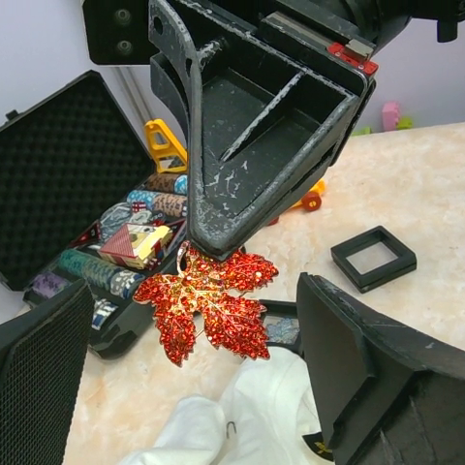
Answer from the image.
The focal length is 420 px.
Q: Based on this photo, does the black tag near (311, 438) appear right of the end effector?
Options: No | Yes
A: Yes
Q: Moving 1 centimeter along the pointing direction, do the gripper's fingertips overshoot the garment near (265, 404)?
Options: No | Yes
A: No
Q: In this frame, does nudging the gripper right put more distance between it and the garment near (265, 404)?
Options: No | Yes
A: No
